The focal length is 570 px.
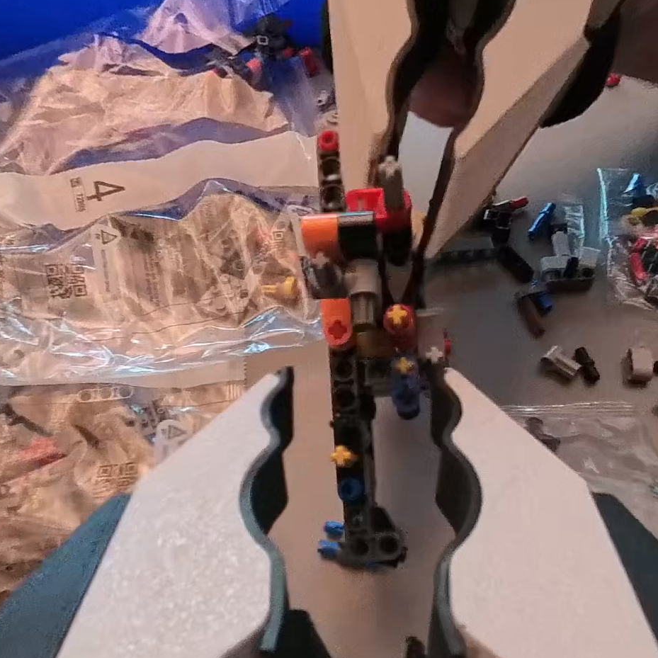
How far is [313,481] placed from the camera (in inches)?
8.75

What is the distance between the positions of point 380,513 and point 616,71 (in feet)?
0.808

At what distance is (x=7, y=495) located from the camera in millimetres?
220

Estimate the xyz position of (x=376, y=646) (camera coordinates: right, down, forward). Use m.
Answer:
(0.017, 0.110, 0.178)

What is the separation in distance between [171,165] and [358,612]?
0.834ft

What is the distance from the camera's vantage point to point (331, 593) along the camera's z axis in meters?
0.192

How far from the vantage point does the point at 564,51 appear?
0.148 meters

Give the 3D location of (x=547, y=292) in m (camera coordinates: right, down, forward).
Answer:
(0.101, -0.013, 0.263)

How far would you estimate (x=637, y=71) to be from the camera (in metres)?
0.277

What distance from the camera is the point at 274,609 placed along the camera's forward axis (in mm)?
69

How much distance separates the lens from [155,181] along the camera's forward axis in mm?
329

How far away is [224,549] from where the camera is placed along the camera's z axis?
7.9 centimetres

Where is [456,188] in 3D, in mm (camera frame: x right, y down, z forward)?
(32, -32, 146)

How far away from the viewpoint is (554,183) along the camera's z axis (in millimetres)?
315
